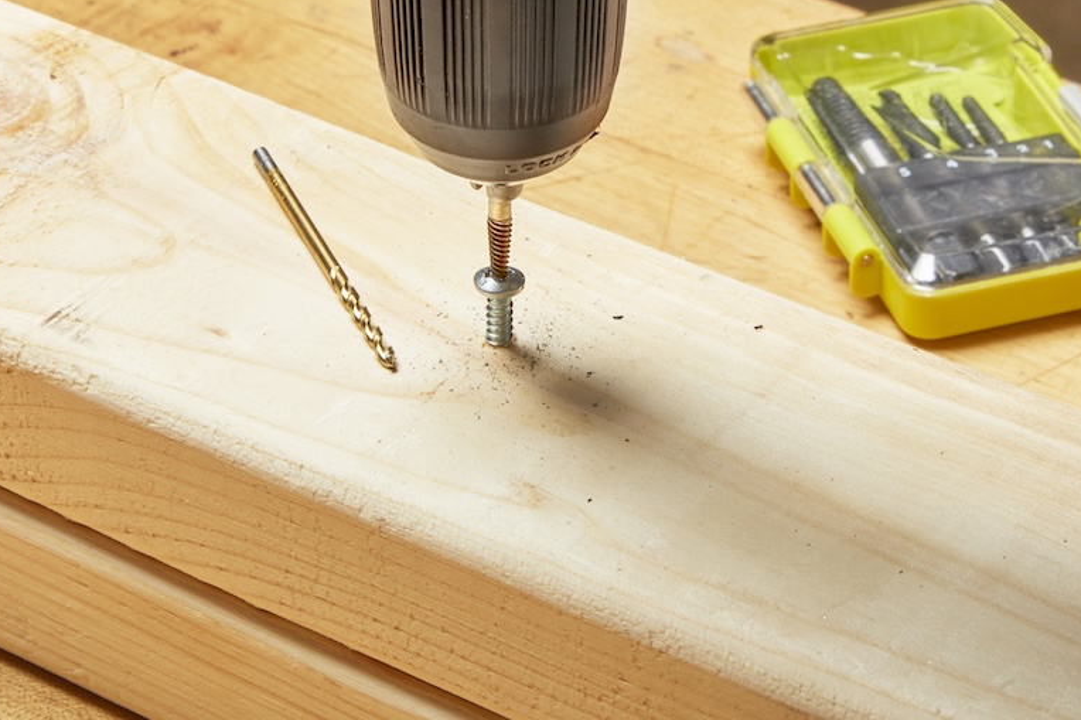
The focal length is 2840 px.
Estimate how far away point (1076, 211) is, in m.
0.589
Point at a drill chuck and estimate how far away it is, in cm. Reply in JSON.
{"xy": [500, 37], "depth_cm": 45.2}
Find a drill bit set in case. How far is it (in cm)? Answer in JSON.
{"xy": [958, 169], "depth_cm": 59.4}
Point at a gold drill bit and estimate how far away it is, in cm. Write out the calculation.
Position in the image: (324, 258)
Edge pixels: (256, 149), (395, 371)
Size in pixels = √((395 − 256)² + (371 − 149)²) = 262 px
Actual size ≈ 4.8 cm
Depth = focal length × actual size ÷ size in pixels = 2840 × 4.8 ÷ 262 = 52.0 cm
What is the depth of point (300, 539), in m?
0.506
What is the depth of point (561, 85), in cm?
46.1
